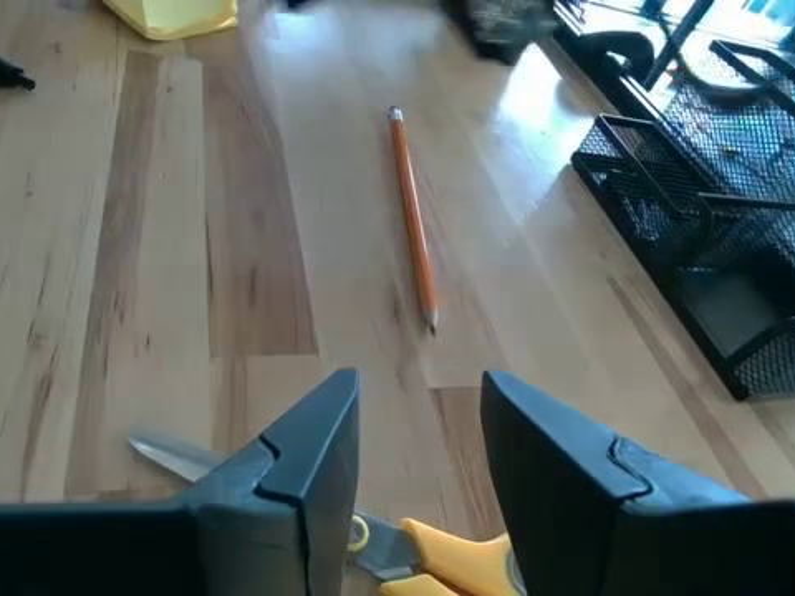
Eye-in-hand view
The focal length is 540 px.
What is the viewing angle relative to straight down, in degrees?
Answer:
45 degrees.
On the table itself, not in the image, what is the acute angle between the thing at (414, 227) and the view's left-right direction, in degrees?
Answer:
84 degrees.
